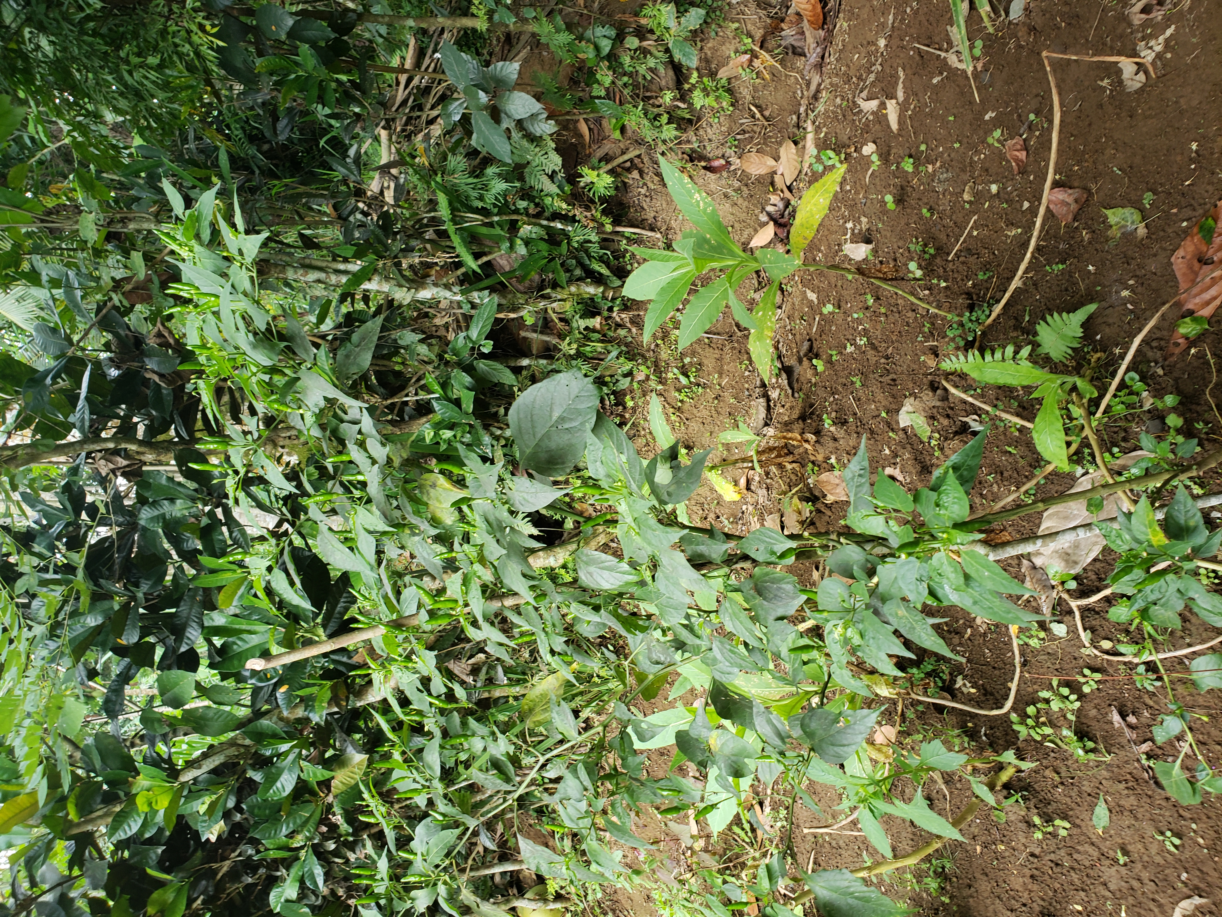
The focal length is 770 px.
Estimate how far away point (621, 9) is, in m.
1.03
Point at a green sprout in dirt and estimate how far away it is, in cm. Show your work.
Pixel: (732, 267)
Edges: (625, 284), (949, 313)
Span in pixels = sqrt((949 - 625)^2 + (313 - 284)^2) = 325 px
True span ≈ 27.0 cm
Depth = focal length * true span / span in pixels = 770 * 27.0 / 325 = 64.0 cm
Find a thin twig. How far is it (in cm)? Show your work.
Pixel: (1047, 179)
Edges: (979, 337), (1084, 56)
Span in pixels = sqrt((1084 - 979)^2 + (337 - 56)^2) = 300 px
True span ≈ 30.1 cm
Depth = focal length * true span / span in pixels = 770 * 30.1 / 300 = 77.3 cm
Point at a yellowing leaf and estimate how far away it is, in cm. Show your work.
Pixel: (814, 209)
Edges: (791, 251), (837, 166)
Span in pixels = sqrt((837 - 791)^2 + (251 - 166)^2) = 97 px
True span ≈ 9.0 cm
Depth = focal length * true span / span in pixels = 770 * 9.0 / 97 = 71.4 cm
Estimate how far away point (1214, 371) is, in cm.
69.0
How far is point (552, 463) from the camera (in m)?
0.55
